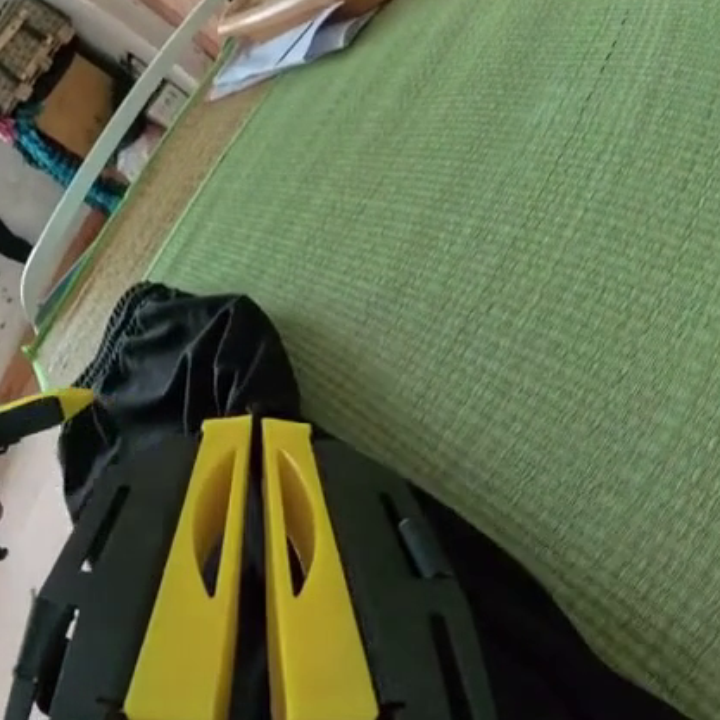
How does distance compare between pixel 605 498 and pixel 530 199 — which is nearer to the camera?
pixel 605 498

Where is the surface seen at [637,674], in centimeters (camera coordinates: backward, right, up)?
(-17.1, 13.1, -12.8)

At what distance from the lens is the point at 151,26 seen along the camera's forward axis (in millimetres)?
1609

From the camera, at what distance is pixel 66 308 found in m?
0.760

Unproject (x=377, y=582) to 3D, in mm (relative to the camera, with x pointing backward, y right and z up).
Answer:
(-75, 4, -36)

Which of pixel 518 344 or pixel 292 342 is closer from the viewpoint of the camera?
pixel 518 344

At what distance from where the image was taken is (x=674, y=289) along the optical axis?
23.9cm

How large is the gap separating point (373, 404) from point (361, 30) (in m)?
0.501

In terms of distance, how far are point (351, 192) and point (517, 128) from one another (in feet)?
0.506

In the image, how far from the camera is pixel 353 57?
53.6 centimetres

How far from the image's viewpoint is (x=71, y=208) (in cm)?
77.8

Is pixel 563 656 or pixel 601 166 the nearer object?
pixel 563 656

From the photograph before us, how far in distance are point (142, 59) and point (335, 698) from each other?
2.357 meters

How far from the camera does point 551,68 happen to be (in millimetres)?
348

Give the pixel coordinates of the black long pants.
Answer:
[194,354]

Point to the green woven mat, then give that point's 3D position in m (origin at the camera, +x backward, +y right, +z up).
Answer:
(660,285), at (-0.244, 0.164, 0.044)

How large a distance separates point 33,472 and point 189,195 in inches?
82.59

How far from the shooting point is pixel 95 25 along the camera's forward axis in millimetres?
1617

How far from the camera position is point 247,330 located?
1.165 feet
